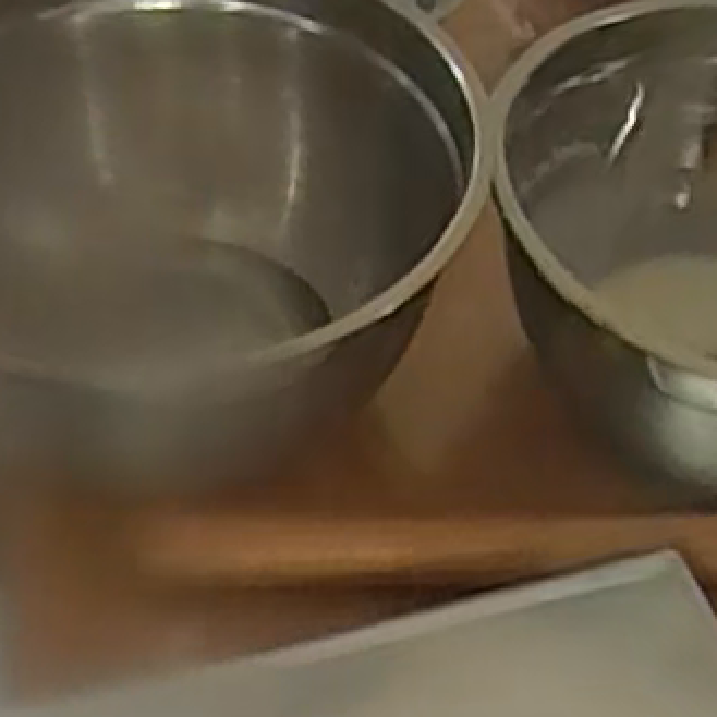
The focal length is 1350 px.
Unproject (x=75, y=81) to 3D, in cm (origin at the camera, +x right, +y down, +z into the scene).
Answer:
(-14.1, -13.8, 66.9)

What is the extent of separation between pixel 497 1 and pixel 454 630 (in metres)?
0.524

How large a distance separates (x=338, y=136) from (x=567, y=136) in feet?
0.402

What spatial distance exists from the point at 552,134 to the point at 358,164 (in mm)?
120

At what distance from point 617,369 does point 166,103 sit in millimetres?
279

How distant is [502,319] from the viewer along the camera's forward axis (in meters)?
0.650

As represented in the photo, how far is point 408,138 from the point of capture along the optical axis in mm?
675

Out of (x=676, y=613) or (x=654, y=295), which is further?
(x=654, y=295)

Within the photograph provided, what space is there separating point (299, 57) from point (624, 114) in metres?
0.157

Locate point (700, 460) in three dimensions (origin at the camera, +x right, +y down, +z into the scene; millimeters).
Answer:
(131, 39, 520)

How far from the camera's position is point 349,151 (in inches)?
27.43

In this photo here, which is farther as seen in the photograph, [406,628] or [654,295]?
[654,295]

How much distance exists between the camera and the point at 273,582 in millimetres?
543

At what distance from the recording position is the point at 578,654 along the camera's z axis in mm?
501

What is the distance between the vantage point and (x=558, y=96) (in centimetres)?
62.6

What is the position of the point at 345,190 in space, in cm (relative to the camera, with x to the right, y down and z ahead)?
(-0.7, -9.1, 72.6)

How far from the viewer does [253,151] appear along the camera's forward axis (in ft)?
2.116

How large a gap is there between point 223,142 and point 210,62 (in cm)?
4.0

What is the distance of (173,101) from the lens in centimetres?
65.5

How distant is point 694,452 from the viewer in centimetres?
51.4
